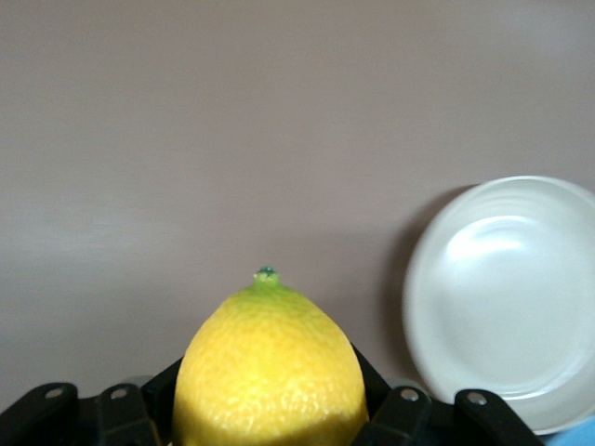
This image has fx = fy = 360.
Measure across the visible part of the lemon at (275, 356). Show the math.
Physical span ≈ 5.3 cm
Edges: (184, 356), (355, 356)
Span in pixels = 355 − 184 = 171 px
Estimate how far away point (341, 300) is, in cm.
28.2
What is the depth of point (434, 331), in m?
0.28
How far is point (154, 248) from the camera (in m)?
0.27
